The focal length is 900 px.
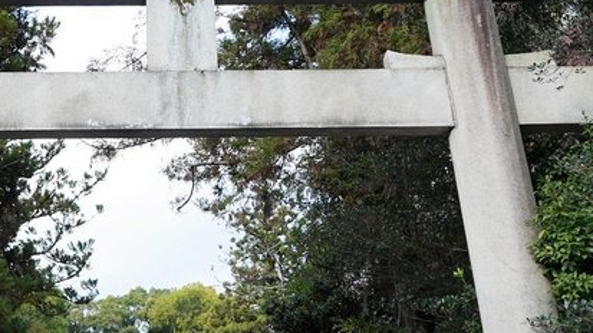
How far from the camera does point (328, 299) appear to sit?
12.8 m

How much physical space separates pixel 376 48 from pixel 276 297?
5.04 m

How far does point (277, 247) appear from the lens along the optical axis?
15245mm

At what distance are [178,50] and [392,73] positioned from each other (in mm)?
1517

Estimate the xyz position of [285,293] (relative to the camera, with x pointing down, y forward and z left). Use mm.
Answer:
(1909, 13752, 202)

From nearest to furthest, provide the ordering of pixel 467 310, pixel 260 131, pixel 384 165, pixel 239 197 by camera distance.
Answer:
pixel 260 131 < pixel 467 310 < pixel 384 165 < pixel 239 197

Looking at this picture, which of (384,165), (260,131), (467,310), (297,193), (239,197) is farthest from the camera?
(239,197)

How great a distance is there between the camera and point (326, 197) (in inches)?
453

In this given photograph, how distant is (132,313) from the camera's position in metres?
42.8

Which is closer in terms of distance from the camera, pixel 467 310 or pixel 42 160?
pixel 467 310

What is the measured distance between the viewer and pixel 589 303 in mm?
5665

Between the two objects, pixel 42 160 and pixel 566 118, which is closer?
pixel 566 118

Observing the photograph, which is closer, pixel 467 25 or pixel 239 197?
pixel 467 25

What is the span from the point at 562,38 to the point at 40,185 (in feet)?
35.7

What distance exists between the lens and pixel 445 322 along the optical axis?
953 cm

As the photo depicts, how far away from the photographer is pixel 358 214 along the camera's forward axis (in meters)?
10.5

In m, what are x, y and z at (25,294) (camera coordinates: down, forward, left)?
(1.97, 13.28, 4.12)

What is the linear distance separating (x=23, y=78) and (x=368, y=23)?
17.3 ft

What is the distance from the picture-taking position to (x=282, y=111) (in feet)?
20.3

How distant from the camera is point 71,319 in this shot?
39008 millimetres

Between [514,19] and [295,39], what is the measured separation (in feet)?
13.8

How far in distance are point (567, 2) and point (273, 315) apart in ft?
21.8

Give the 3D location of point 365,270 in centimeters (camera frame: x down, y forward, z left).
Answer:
(126, 1123, -80)
